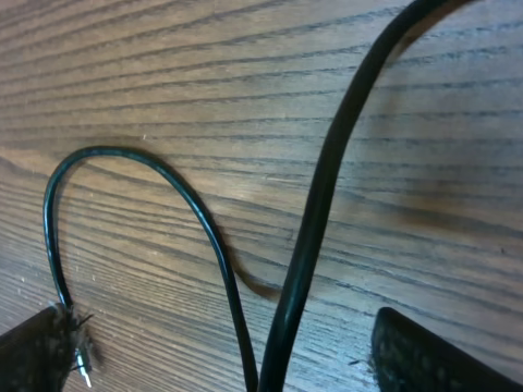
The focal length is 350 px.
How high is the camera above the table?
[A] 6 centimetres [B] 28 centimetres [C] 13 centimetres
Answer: C
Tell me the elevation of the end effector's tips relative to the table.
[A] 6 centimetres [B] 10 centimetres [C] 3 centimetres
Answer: A
